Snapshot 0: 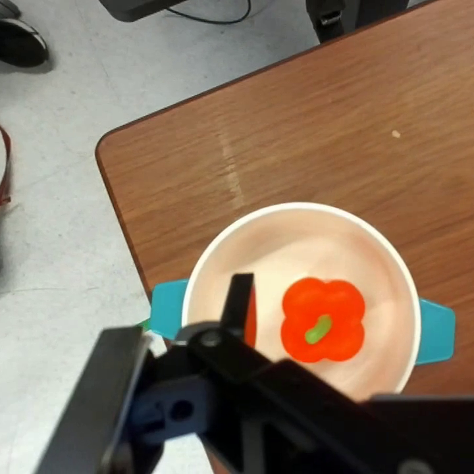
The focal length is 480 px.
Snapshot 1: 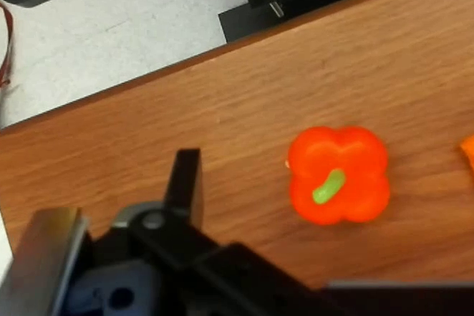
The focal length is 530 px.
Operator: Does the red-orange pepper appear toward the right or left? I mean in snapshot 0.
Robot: right
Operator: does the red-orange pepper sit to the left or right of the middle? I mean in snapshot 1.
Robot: right
